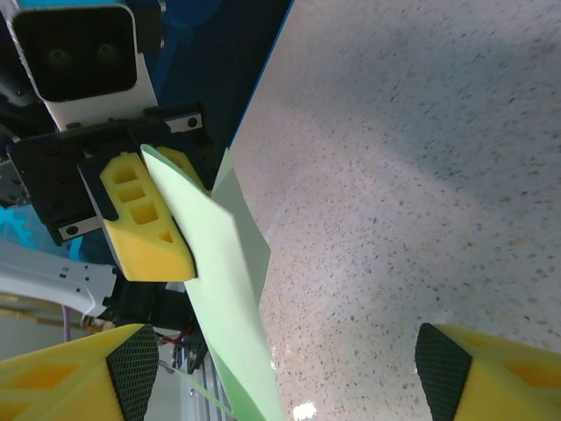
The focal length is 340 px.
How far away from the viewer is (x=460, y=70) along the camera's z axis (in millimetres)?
231

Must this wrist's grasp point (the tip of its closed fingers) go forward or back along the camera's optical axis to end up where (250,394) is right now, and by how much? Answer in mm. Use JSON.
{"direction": "forward", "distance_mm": 49}

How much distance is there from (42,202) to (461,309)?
22.2 centimetres

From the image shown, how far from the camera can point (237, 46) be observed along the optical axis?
71.8cm

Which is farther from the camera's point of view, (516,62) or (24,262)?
(24,262)

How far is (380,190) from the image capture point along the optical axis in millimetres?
266

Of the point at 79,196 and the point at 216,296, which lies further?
the point at 79,196

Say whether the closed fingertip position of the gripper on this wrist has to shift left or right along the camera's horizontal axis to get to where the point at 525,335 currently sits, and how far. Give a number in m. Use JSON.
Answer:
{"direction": "right", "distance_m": 0.107}

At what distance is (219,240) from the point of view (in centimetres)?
10.5

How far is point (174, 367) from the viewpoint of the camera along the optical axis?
22.57 inches

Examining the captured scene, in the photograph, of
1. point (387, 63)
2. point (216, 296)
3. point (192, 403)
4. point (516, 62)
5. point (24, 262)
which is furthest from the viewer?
point (192, 403)

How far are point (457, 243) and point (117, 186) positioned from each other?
0.588 feet

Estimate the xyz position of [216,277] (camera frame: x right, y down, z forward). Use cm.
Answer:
(-2.3, 2.3, 12.2)

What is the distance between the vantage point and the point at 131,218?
0.463 feet

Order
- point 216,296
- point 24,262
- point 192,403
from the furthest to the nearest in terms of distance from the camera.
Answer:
point 192,403
point 24,262
point 216,296

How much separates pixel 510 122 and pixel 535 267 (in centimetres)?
8.2

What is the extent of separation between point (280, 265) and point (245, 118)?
42.0cm

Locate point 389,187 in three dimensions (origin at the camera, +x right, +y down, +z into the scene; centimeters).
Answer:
(8.1, -2.0, 25.8)

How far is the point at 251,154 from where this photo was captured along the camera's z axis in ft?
1.96

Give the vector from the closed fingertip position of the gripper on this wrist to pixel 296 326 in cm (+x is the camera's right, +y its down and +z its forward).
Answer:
(1.2, 6.8, 21.9)

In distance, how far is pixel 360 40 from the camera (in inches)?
14.49

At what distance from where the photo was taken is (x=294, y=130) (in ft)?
1.50

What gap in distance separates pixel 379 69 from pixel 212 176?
0.759 ft

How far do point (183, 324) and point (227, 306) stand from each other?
463 mm

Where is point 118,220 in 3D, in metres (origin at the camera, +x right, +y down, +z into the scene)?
(-0.067, 0.003, 0.140)

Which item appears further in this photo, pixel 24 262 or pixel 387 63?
pixel 24 262

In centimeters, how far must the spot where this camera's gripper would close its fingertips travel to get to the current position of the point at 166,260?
6.9
